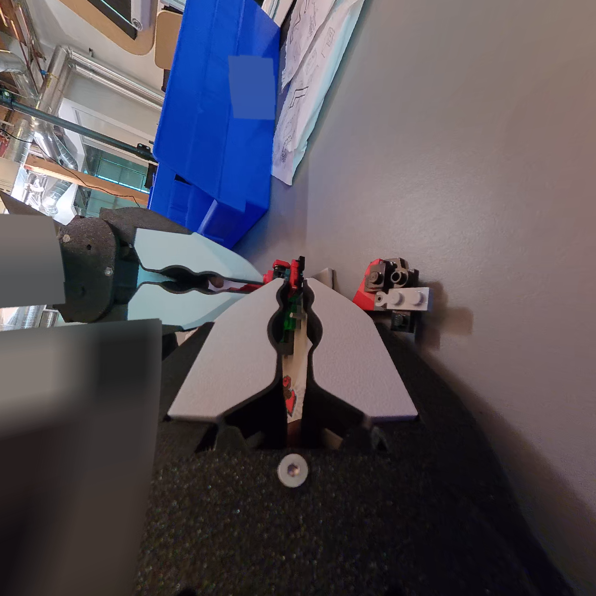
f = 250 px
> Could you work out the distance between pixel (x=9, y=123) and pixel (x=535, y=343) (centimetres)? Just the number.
619.6
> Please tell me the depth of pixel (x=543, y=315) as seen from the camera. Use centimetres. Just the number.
6.9
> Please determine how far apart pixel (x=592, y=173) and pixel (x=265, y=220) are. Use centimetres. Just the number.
22.3
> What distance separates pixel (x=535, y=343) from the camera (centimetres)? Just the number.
6.9
